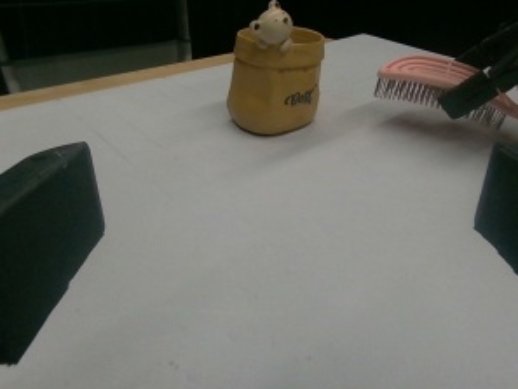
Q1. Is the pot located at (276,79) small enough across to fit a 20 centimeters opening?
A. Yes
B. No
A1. A.

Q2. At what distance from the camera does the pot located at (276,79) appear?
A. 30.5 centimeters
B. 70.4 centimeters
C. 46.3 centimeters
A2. A.

